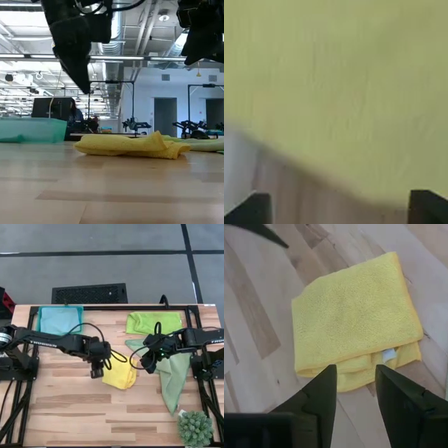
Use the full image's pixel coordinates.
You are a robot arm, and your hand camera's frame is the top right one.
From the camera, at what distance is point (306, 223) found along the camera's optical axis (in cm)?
21.4

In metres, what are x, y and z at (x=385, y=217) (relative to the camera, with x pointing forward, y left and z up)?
(0.216, -0.021, -0.045)

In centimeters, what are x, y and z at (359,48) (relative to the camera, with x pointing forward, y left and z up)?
(20.2, -0.9, 2.5)

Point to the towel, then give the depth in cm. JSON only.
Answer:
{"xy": [394, 28], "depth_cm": 20.2}

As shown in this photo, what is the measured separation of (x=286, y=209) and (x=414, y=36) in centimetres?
8.9

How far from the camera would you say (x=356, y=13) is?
0.665 ft

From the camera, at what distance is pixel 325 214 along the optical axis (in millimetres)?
214

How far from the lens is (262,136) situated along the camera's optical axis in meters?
0.199

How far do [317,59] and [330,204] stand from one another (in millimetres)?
62

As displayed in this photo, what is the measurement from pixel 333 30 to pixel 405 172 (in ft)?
0.207

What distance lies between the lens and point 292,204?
0.214 metres

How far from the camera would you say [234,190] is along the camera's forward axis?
21.3 cm

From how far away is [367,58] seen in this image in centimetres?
20.1

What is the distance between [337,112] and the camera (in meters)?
0.200

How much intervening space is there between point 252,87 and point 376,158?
5.6 cm
